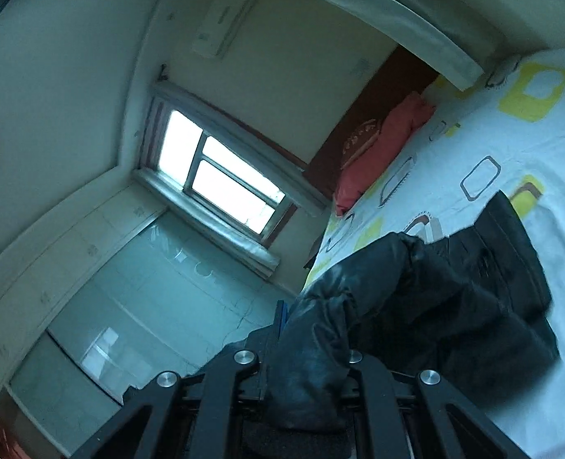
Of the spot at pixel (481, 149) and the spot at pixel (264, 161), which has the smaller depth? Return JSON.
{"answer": "spot at pixel (481, 149)"}
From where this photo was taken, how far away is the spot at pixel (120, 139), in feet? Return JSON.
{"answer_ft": 7.4}
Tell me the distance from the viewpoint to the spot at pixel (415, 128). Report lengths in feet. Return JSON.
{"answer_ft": 3.6}
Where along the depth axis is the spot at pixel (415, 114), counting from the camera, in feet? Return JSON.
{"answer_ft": 3.6}
